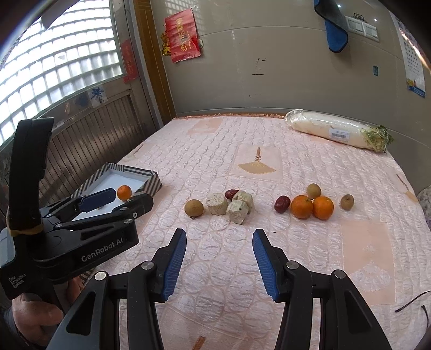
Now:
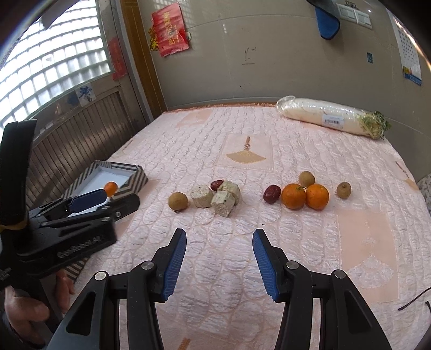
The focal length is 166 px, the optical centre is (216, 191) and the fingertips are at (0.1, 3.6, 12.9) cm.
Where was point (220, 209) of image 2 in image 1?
[235, 217]
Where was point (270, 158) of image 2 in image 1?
[279, 169]
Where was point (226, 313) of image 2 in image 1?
[240, 312]
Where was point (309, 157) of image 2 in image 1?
[315, 170]
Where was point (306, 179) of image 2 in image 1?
[313, 191]
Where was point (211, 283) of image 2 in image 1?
[227, 285]
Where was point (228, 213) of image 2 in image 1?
[242, 221]
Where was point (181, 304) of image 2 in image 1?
[198, 304]
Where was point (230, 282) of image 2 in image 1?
[244, 283]
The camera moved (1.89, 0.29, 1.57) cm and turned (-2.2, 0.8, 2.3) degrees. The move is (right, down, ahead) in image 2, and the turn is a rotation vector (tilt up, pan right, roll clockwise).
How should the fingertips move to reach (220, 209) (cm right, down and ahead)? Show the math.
In image 1: (235, 217)
Lens distortion: small
Without the rotation = (235, 217) rotated by (2.2, -0.8, -2.3) degrees = (233, 210)
Parallax in x = 233 - 220 = 13 px
Pixels from centre = 233 - 216 = 17 px
Depth = (focal length * move right - pixels from centre * move ahead) / parallax = (166 * 1.89 - 17 * 1.57) / 13 = (313.74 - 26.69) / 13 = 287.05 / 13 = 22.1 cm
Right of the camera = (x - centre x) * depth / focal length = (220 - 216) * 22.1 / 166 = 0.5 cm
Down from the camera = (y - centre y) * depth / focal length = (209 - 191) * 22.1 / 166 = 2.4 cm
From the fingertips = (right, down, depth) - fingertips = (0.5, 2.4, 22.1) - (0.1, 3.6, 12.9) = (0.4, -1.2, 9.2) cm
If I closed now, would that point be between the fingertips? no
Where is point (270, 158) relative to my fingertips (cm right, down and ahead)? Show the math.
In image 1: (279, 169)
Lens distortion: small
Without the rotation = (279, 169) rotated by (2.2, -0.8, -2.3) degrees = (276, 160)
Parallax in x = 276 - 270 = 6 px, too small to triangulate
Depth by eye ~ 29.1 cm
Right of the camera ~ 9.9 cm
Down from the camera ~ -6.1 cm
From the fingertips = (right, down, depth) - fingertips = (9.9, -6.1, 29.1) - (0.1, 3.6, 12.9) = (9.8, -9.7, 16.2) cm
If I closed now, would that point be between the fingertips? no
